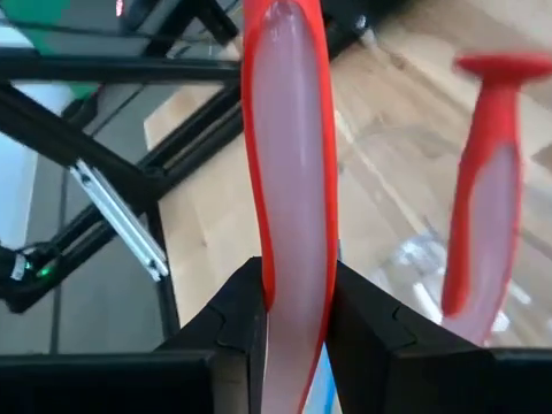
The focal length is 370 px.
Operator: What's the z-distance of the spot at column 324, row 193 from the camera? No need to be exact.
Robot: The spot at column 324, row 193 sits about 0.07 m away.
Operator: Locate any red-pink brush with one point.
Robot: column 289, row 151
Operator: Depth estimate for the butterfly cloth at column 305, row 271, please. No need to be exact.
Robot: No butterfly cloth in view, so I can't say.
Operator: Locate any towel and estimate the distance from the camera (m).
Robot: This photo doesn't show any towel.
